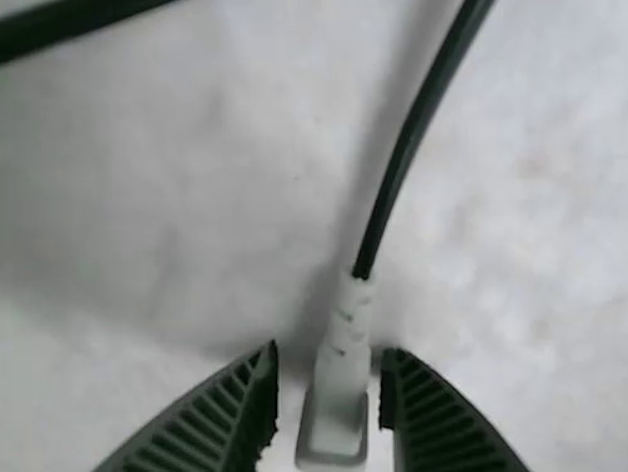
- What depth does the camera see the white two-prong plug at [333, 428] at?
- 12.3 centimeters
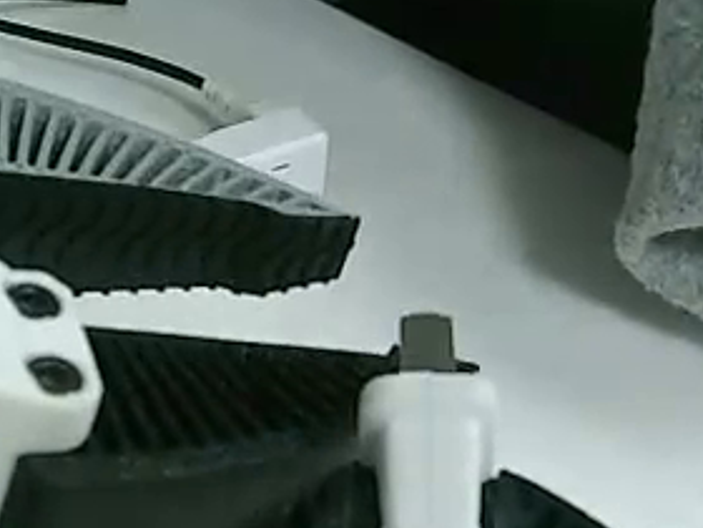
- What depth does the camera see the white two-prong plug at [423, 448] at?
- 12.5 centimeters
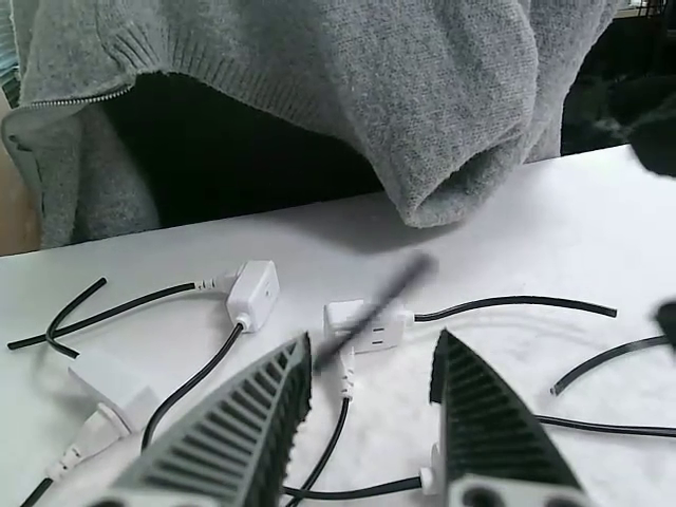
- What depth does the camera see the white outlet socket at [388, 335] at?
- 26.1 centimeters
